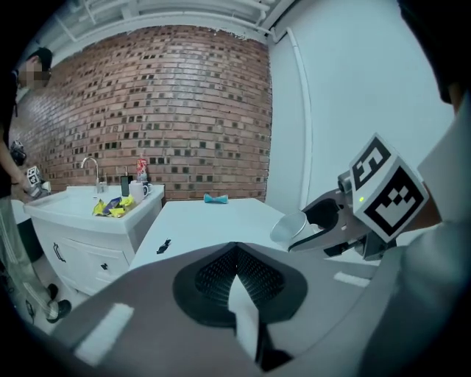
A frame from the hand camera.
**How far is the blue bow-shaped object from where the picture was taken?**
24.7 inches

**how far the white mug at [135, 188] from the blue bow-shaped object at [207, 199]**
16.5 inches

